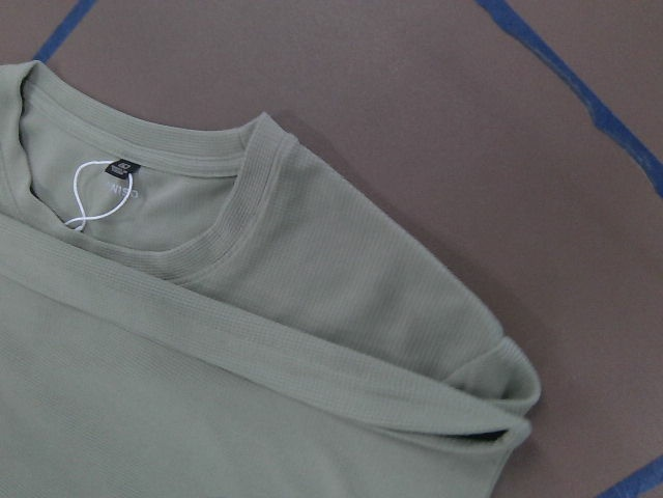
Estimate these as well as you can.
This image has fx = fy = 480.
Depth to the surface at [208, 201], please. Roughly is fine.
That's 27 cm.
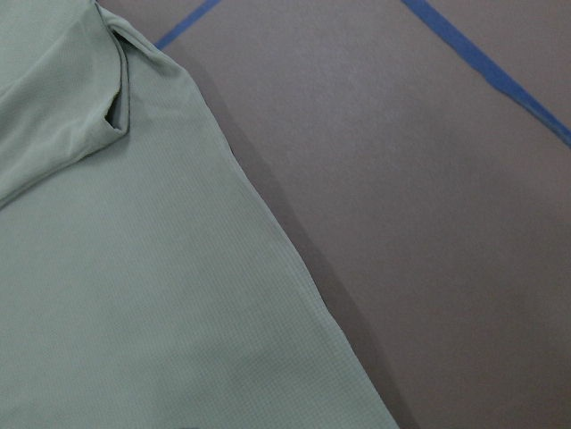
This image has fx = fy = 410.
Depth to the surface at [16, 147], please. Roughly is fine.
That's 34 cm.
